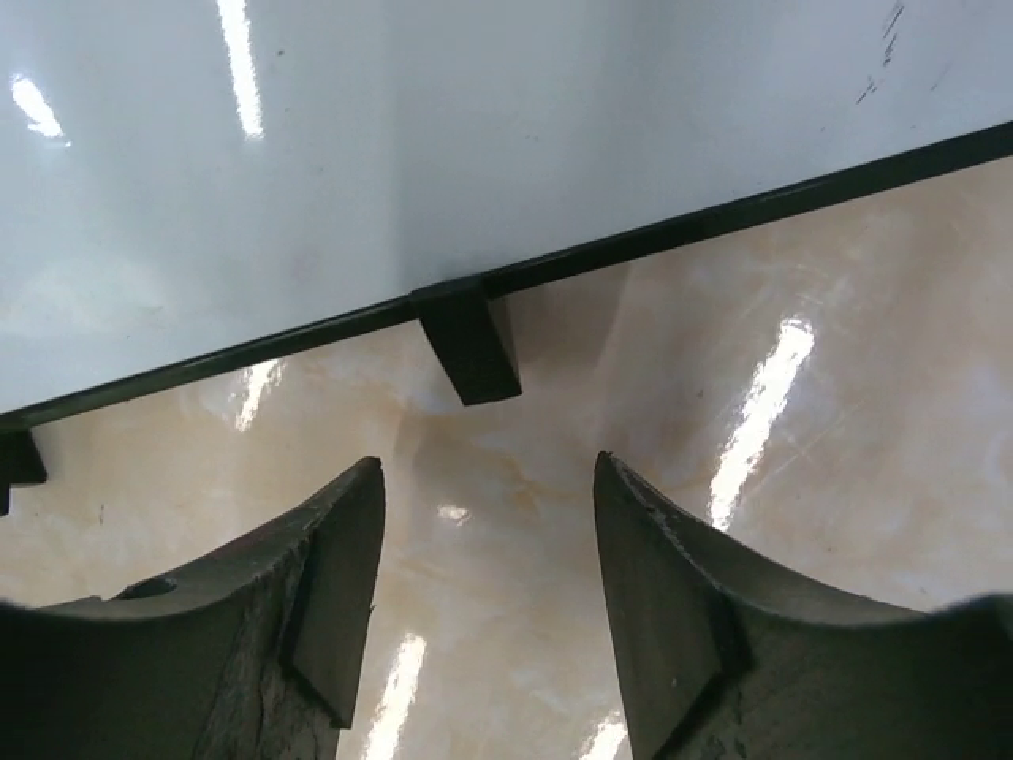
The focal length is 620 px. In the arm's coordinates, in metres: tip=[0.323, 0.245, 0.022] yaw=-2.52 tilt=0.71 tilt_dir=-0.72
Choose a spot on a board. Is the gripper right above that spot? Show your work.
Board: pixel (396, 141)
Where the gripper would land: (497, 459)
Error right in the picture ~ -0.024 m
Error up in the picture ~ 0.076 m
Picture right, in the arm's axes = (cos(yaw), sin(yaw)) = (cos(-2.52), sin(-2.52)) = (-0.813, -0.582)
Picture up, in the arm's axes = (-sin(yaw), cos(yaw)) = (0.582, -0.813)
Move = error right * picture right + error up * picture up = -0.024 * (-0.813, -0.582) + 0.076 * (0.582, -0.813) = (0.064, -0.048) m
Target = tip + move = (0.323, 0.245) + (0.064, -0.048) = (0.387, 0.197) m
Length of the move = sqrt(0.064**2 + (-0.048)**2) = 0.080 m
Lined up (within 0.02 m)? 0.080 >= 0.02, so no
